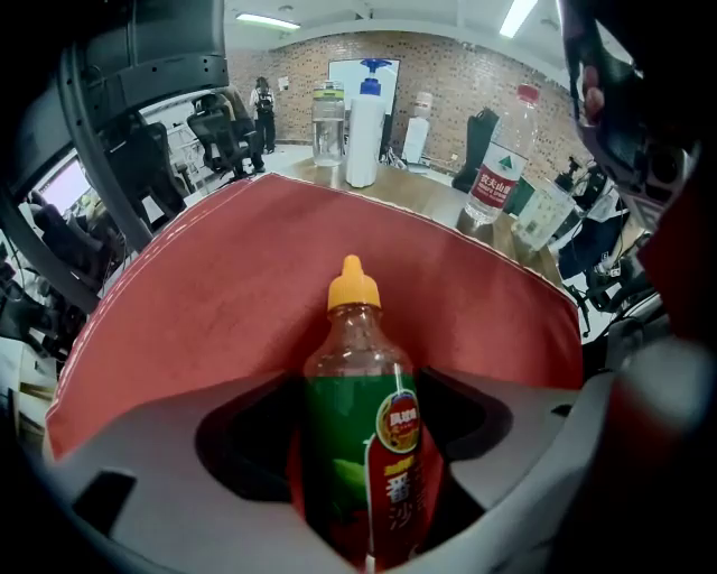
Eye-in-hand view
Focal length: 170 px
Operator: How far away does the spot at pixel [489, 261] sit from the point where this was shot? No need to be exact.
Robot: about 182 mm
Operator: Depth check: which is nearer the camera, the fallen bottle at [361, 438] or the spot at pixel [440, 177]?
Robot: the fallen bottle at [361, 438]
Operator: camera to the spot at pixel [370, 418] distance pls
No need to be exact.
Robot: about 67 mm
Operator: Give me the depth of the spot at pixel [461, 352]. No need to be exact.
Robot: about 118 mm
